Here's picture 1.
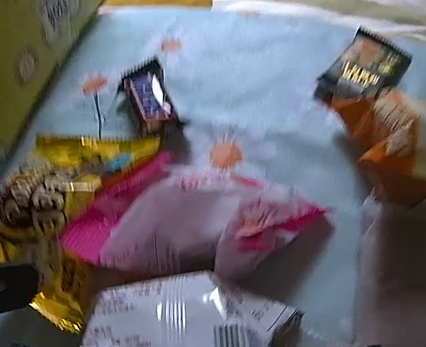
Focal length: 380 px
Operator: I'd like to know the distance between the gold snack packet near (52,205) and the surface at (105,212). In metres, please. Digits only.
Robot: 0.026
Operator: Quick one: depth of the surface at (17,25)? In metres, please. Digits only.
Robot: 0.231
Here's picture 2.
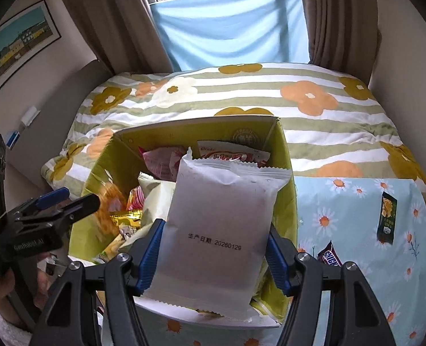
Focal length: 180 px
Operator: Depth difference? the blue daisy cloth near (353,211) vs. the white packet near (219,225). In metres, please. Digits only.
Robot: 0.143
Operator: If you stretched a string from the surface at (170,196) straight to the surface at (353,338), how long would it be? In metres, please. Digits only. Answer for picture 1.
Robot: 0.116
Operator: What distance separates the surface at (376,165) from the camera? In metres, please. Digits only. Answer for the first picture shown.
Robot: 0.154
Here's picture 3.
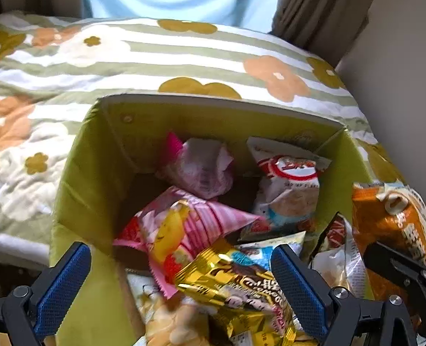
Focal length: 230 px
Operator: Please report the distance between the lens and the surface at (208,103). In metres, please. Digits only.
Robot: 0.208
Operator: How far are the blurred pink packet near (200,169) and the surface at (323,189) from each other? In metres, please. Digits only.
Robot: 0.180
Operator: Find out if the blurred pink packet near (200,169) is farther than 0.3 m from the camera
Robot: no
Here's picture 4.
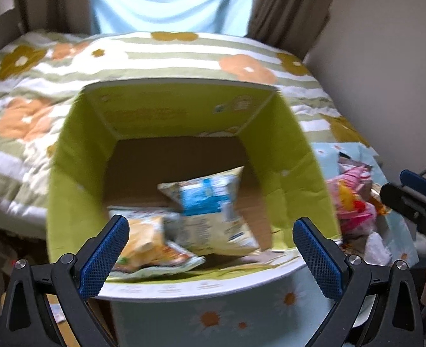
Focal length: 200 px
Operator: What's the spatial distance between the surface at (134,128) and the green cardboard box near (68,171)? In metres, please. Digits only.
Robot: 0.146
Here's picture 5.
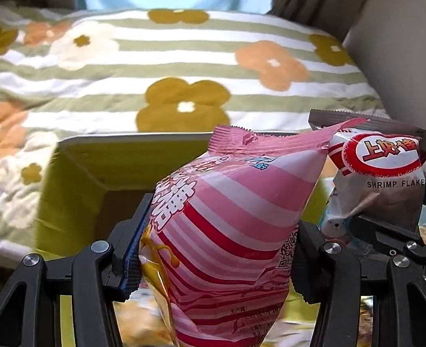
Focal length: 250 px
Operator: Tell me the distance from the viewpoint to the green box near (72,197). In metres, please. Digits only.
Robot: 0.270
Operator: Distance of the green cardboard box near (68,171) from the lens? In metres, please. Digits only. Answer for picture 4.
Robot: 0.188
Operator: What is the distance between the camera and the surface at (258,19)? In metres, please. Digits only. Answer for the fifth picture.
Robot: 1.044
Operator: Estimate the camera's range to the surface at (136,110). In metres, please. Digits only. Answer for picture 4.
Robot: 0.273
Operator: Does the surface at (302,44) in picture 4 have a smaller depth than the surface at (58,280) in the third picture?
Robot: no
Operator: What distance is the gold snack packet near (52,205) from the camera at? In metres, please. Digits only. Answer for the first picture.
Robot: 0.165
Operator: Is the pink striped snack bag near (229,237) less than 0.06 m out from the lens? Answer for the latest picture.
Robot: no
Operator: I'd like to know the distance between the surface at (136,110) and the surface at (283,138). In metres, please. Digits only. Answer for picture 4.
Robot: 0.232
